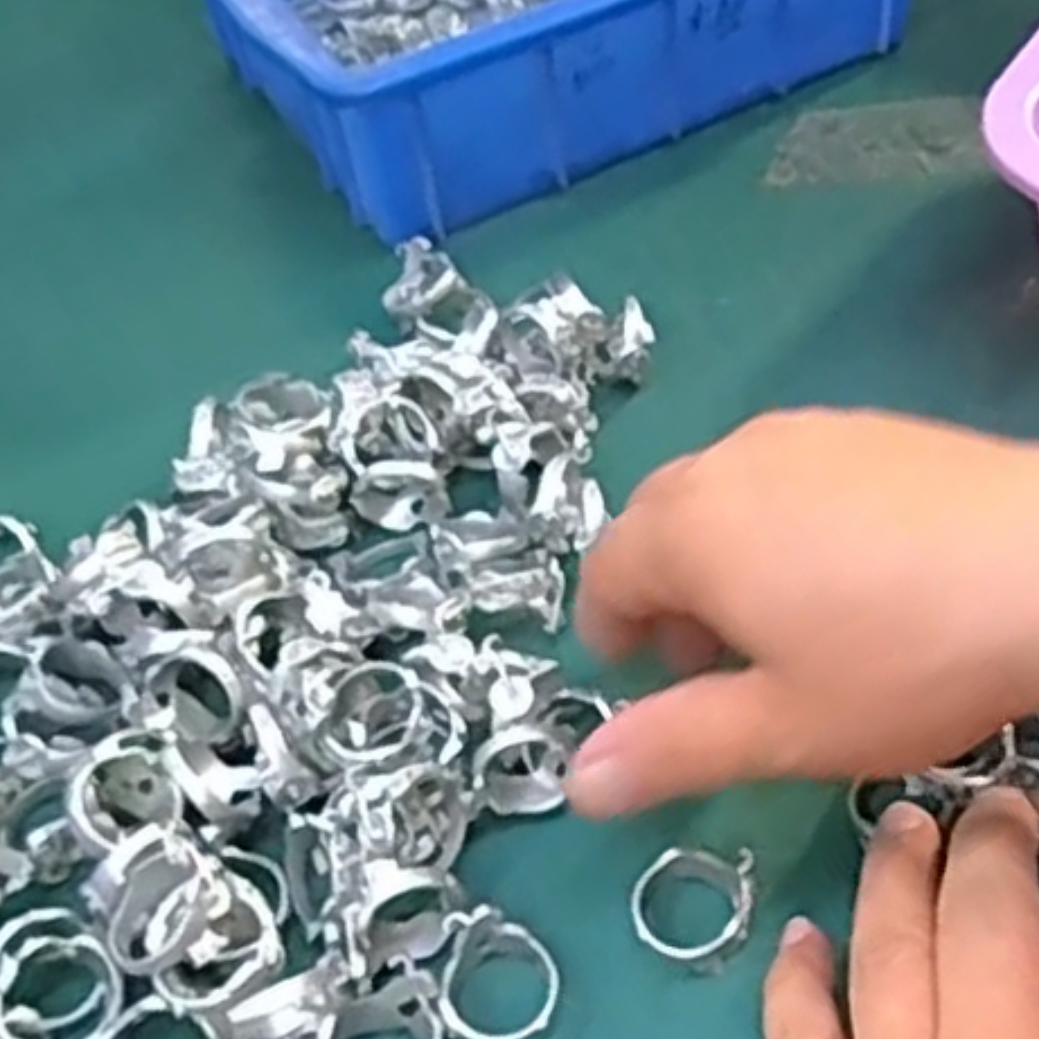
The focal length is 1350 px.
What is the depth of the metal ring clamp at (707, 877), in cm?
29.4
